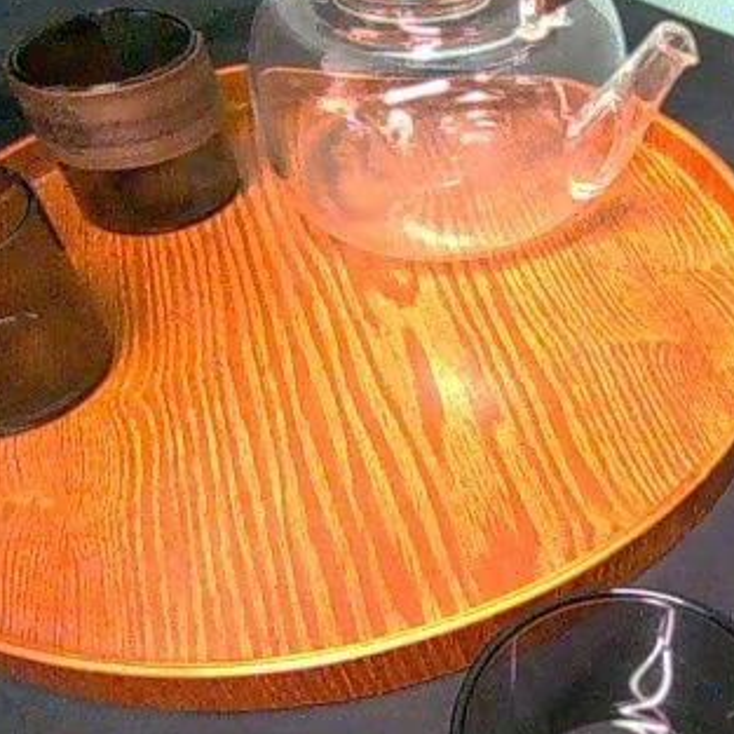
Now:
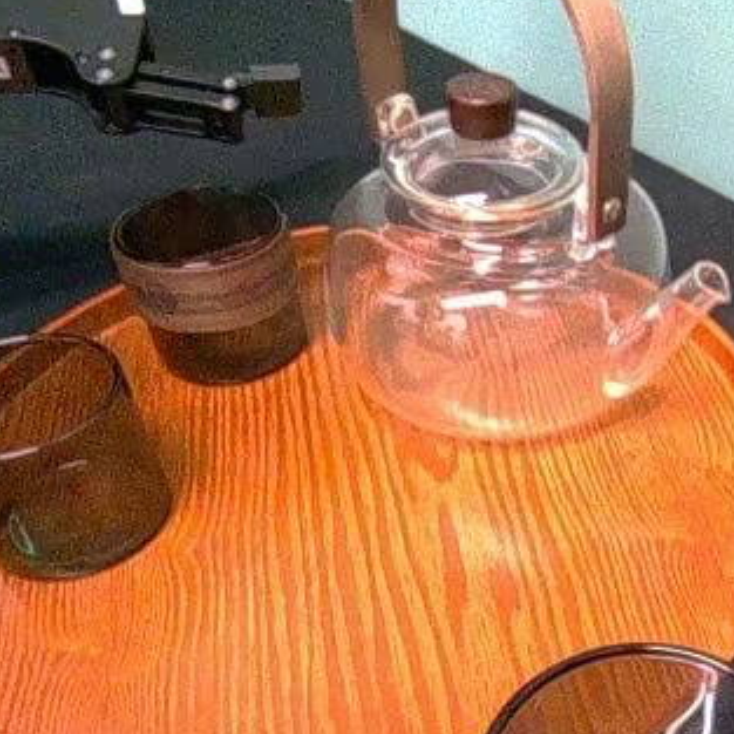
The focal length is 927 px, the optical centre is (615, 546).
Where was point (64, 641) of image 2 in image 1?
[11, 495]
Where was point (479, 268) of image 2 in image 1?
[420, 54]
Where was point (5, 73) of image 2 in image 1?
out of view
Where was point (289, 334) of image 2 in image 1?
[221, 173]
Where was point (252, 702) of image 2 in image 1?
[224, 535]
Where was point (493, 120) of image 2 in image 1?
out of view
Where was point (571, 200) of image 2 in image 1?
out of view
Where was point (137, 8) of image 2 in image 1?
out of view
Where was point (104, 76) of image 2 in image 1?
out of view
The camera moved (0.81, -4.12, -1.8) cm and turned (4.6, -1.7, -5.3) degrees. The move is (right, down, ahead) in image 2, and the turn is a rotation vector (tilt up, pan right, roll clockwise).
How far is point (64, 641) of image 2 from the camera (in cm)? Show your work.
Match in image 1: (11, 495)
Lens distortion: too large to triangulate
Depth ≈ 30.4 cm
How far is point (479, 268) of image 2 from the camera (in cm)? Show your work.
Match in image 1: (420, 54)
Lens distortion: small
Without the rotation = (420, 54) rotated by (-4.6, 1.7, 5.3) degrees = (496, 134)
Shift in y = 134 − 268 = -134 px
Pixels from centre = 134 − 546 = -412 px
Depth = (focal length × move down − pixels from centre × move ahead) / shift = (927 × (-4.12) − (-412) × (-1.8)) / (-134) = (-3819.24 − 741.6) / (-134) = -4560.84 / (-134) = 34.0 cm
